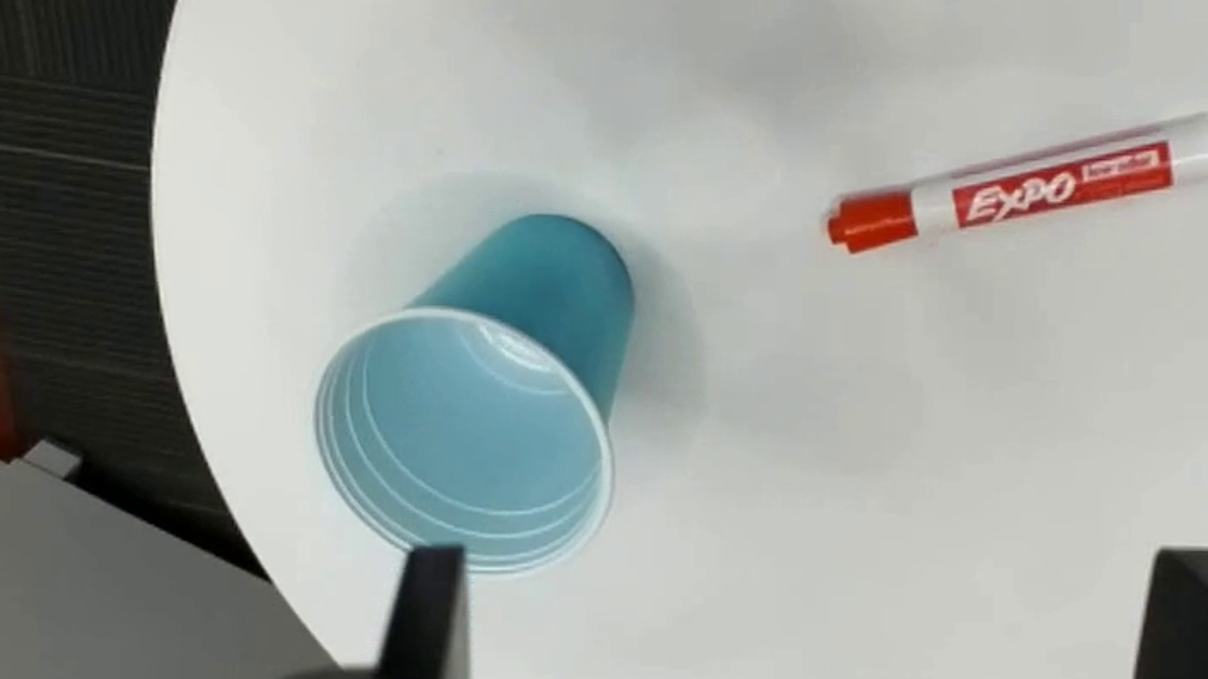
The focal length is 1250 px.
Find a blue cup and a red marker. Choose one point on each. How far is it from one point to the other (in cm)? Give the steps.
Blue cup: pixel (468, 388), depth ≈ 45.6 cm
Red marker: pixel (1137, 161), depth ≈ 38.5 cm
Difference in the image plane ≈ 22.1 cm
Depth difference = 45.6 - 38.5 = 7.1 cm
Straight-line distance = sqrt(difference in the image plane^2 + depth difference^2) = sqrt(22.1^2 + 7.1^2) = 23.2 cm
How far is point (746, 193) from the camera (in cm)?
43.2
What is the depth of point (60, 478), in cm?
138.0
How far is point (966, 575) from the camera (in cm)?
49.5
